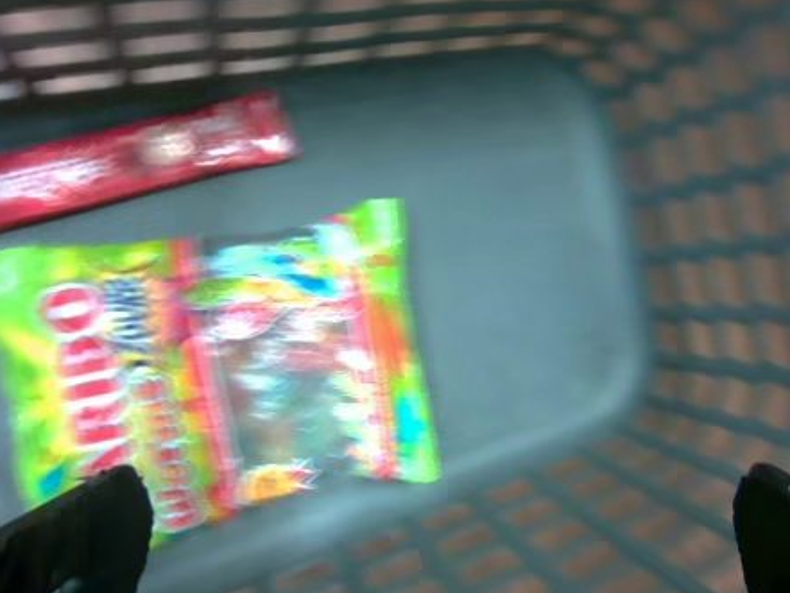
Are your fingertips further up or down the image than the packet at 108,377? down
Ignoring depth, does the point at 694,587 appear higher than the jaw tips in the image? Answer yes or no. no
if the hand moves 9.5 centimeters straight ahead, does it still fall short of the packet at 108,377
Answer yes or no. yes
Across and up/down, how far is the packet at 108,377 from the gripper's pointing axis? 14.3 centimeters to the left, 6.7 centimeters down
